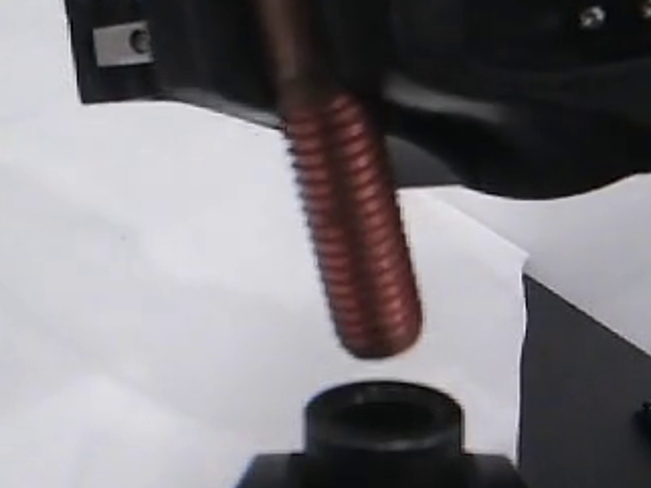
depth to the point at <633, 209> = 68 cm
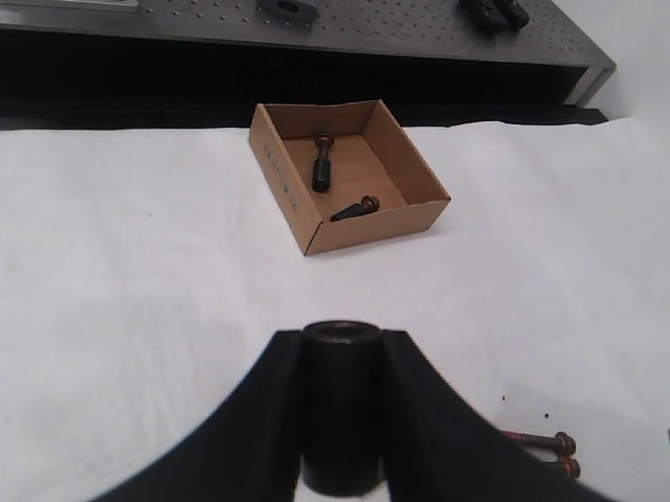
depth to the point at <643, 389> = 49 cm
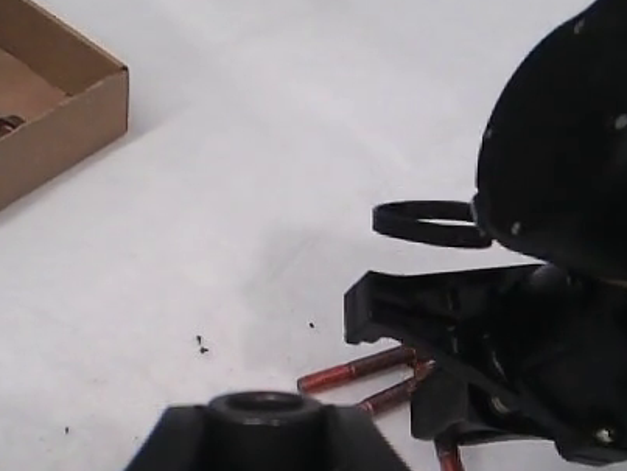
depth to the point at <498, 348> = 27 cm
